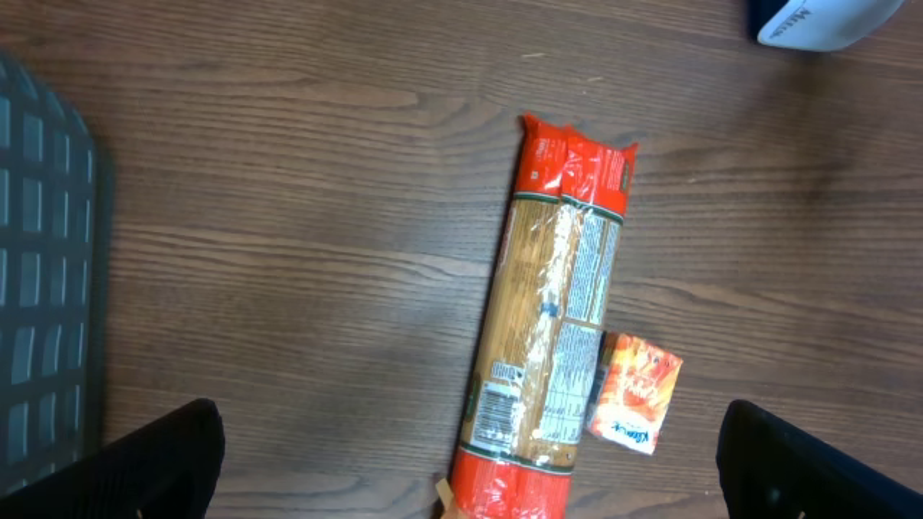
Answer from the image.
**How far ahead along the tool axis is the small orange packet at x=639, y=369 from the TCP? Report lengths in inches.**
Roughly 7.7 inches.

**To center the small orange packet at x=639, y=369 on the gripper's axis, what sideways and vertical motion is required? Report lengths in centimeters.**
Shift 12.5 centimeters right and 14.4 centimeters down.

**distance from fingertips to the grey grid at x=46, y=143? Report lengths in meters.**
I estimate 0.281 meters.

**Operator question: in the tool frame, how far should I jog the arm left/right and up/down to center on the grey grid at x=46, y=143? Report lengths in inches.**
The gripper should go 8.6 inches left and 0.8 inches up.

